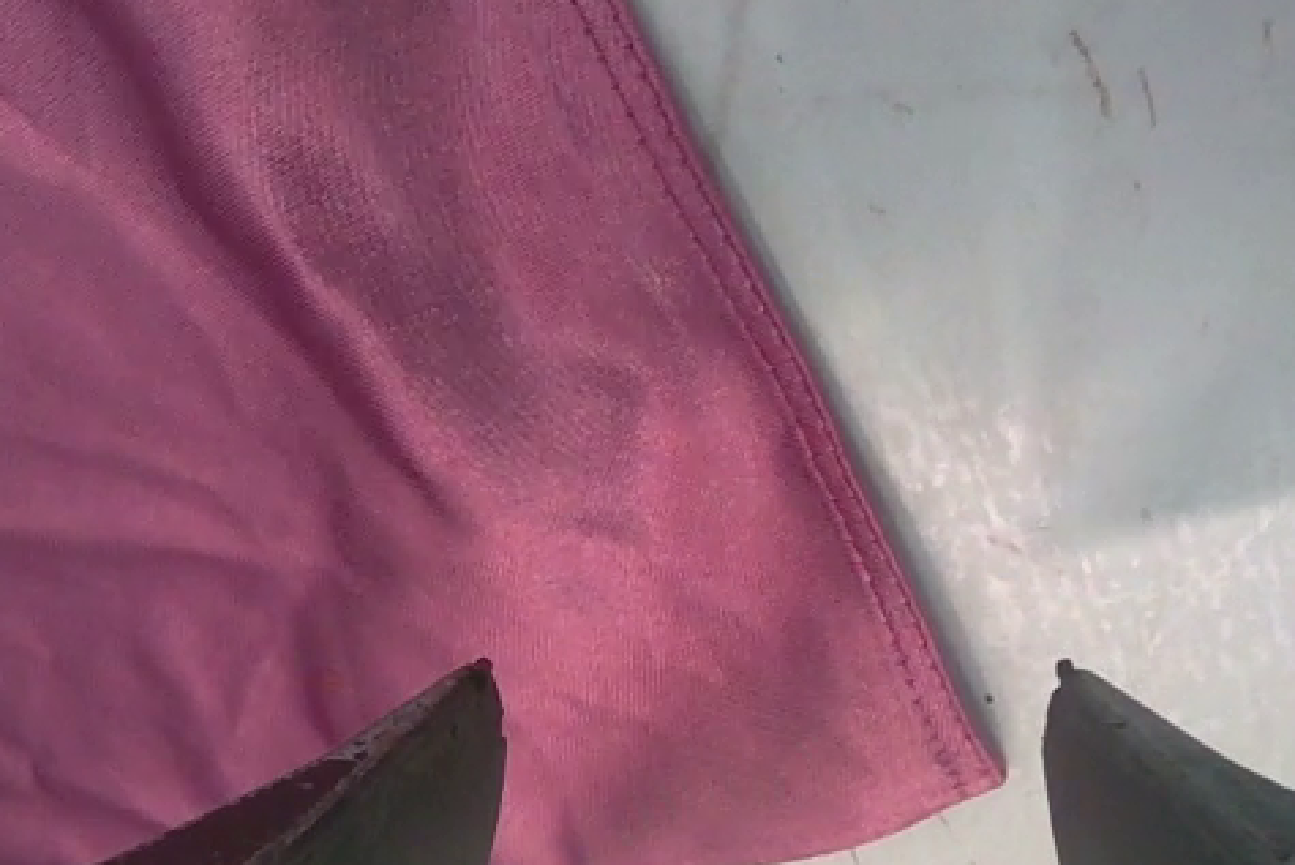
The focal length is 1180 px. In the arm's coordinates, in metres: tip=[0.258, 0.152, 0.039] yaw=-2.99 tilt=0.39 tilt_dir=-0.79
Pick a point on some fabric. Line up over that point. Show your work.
Fabric: pixel (208, 356)
Where the gripper would land: (819, 571)
Gap right in the image ≈ -0.093 m
Gap up in the image ≈ 0.025 m
Image right, in the arm's axes = (cos(yaw), sin(yaw)) = (cos(-2.99), sin(-2.99)) = (-0.989, -0.151)
Image up, in the arm's axes = (-sin(yaw), cos(yaw)) = (0.151, -0.989)
Move = gap right · image right + gap up · image up = -0.093 · (-0.989, -0.151) + 0.025 · (0.151, -0.989) = (0.096, -0.011) m
Goal = tip + move = (0.258, 0.152) + (0.096, -0.011) = (0.354, 0.141) m
Distance to move = √(0.096² + (-0.011)²) = 0.097 m
Lined up to begin with (within 0.02 m)? 0.097 ≥ 0.02, so no
